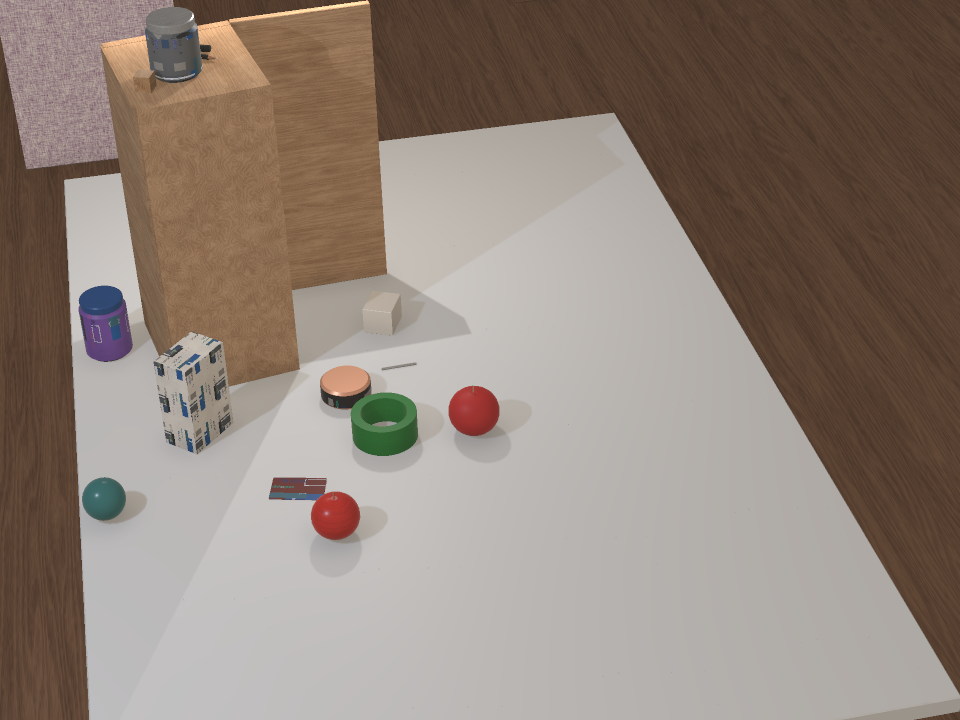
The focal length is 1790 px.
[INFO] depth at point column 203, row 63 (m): 2.83
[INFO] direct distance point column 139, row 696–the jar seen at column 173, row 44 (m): 0.98
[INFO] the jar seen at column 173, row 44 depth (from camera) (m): 2.73
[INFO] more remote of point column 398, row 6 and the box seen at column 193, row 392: point column 398, row 6
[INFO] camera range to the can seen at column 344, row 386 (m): 2.97
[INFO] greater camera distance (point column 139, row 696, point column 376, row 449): point column 376, row 449
